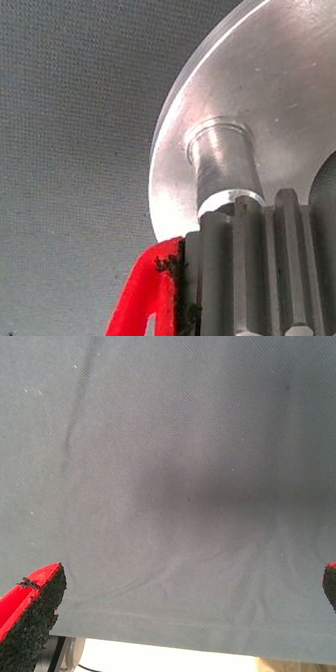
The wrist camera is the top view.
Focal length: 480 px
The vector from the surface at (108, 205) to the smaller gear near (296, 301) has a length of 77 mm.
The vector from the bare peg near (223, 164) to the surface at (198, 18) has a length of 34 mm.
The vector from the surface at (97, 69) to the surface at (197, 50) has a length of 24 mm.
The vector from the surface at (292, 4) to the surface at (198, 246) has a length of 55 mm.
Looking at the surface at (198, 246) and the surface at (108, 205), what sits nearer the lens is the surface at (198, 246).
